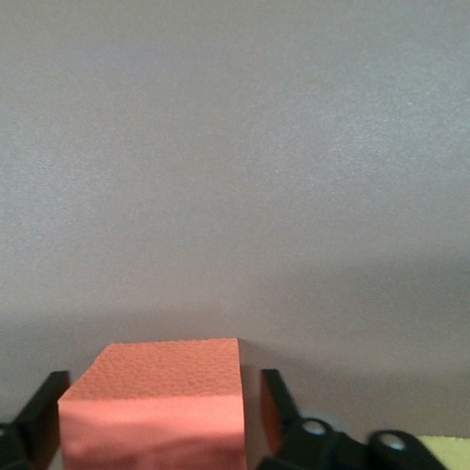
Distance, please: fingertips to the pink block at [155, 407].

Distance is 0.044 meters.

